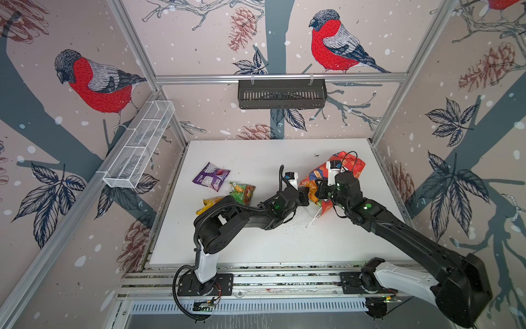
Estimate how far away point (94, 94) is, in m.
0.652
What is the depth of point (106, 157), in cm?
68.5
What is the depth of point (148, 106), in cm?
88.0
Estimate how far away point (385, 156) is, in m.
1.158
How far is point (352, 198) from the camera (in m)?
0.593
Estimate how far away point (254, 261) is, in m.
0.807
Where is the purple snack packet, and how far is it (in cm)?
(211, 176), 101.5 cm
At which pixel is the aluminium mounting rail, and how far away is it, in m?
(297, 281), 0.759 m
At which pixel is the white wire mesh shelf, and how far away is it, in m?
(128, 166), 0.720 m
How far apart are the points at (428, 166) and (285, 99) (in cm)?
71.3
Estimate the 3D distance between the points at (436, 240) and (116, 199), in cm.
125.7
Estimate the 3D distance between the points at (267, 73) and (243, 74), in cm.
11.4
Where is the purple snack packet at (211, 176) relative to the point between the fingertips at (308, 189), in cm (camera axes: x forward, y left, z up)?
13.1, 47.0, 4.4
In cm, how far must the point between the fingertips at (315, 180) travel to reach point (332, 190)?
13.2
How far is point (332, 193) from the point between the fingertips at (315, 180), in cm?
13.6
